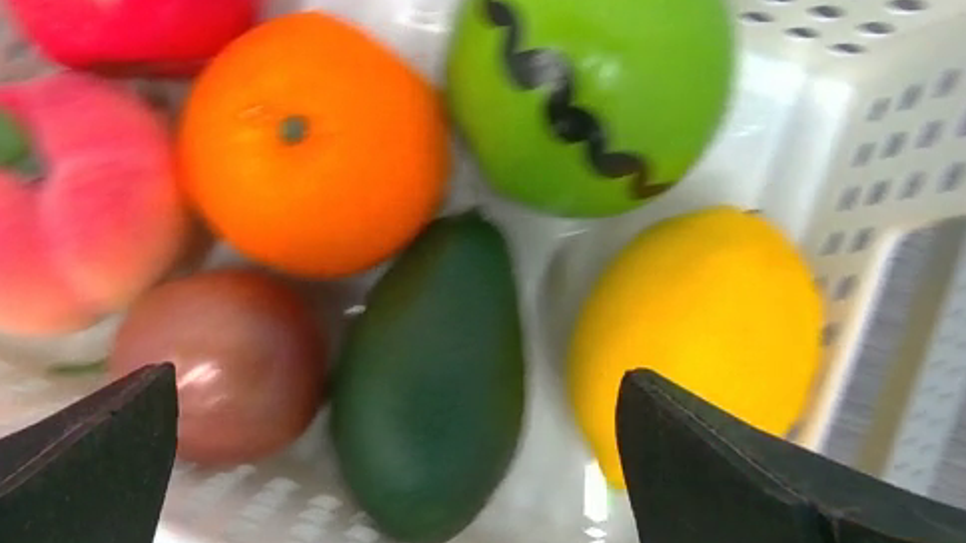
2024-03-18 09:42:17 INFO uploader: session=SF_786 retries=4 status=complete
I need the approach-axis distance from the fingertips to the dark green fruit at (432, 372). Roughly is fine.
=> 4 centimetres.
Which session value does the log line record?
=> The log line records the session as SF_786.
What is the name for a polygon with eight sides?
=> An octagon
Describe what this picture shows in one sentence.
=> A close-up of several pieces of fruit, which may be artificial, in a pale perforated basket, with dark gripper fingers at the lower corners.
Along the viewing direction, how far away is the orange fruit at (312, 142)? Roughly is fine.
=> 20 centimetres.
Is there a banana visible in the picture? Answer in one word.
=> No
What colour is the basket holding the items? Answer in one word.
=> White
